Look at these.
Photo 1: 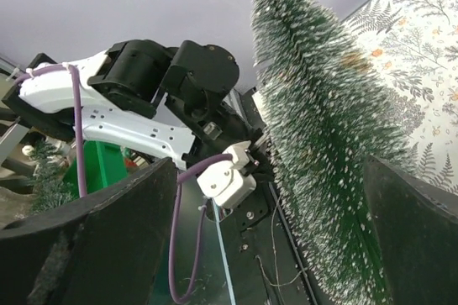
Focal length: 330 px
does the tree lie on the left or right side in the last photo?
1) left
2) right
2) right
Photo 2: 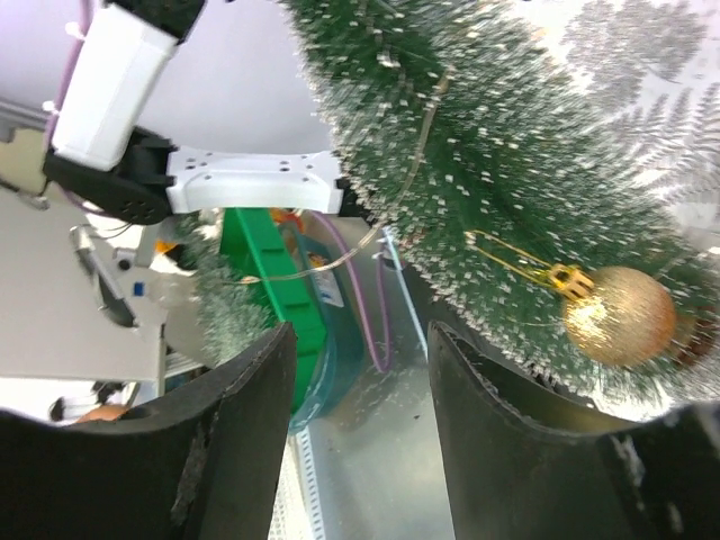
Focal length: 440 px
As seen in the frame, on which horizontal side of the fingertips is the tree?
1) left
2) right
2) right
